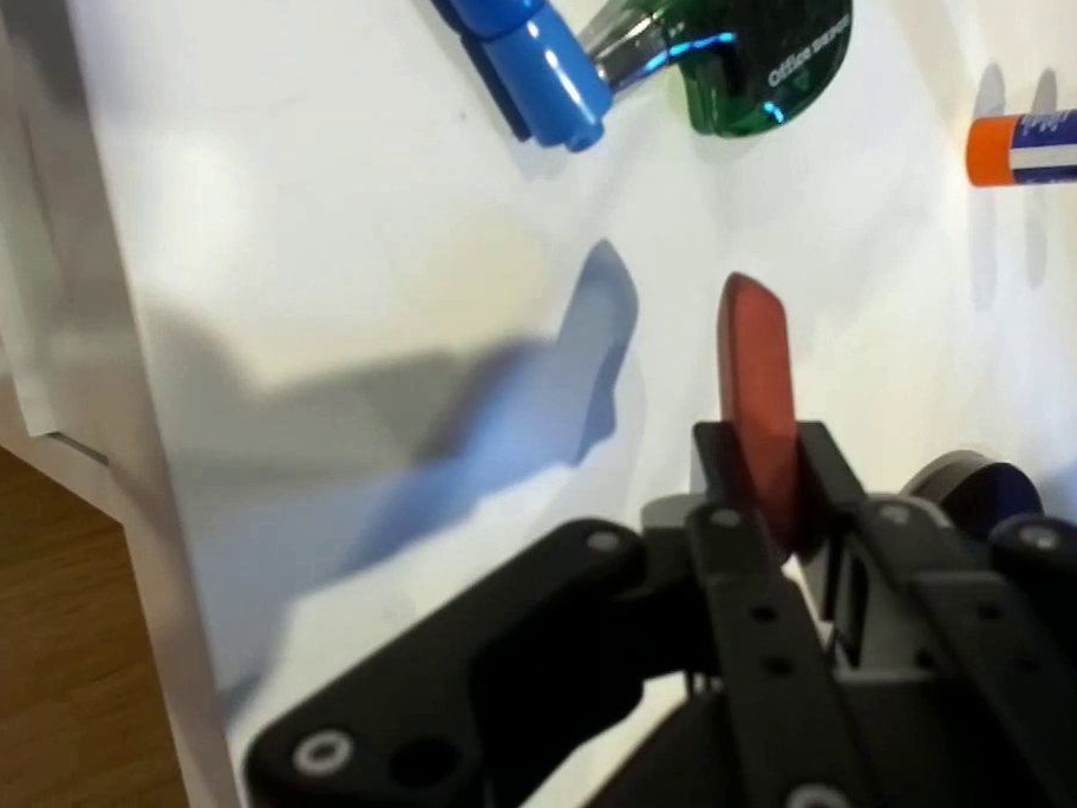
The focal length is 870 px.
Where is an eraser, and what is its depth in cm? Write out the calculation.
Position in the image: (755, 371)
Opposite edges: (722, 416), (793, 409)
Size in the image = sqrt((793 - 722)^2 + (416 - 409)^2) = 71 px
Actual size ≈ 1.3 cm
Depth = focal length * actual size / size in the image = 870 * 1.3 / 71 = 15.9 cm
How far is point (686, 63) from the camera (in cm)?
20.8
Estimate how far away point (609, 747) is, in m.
0.121
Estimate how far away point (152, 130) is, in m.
0.130
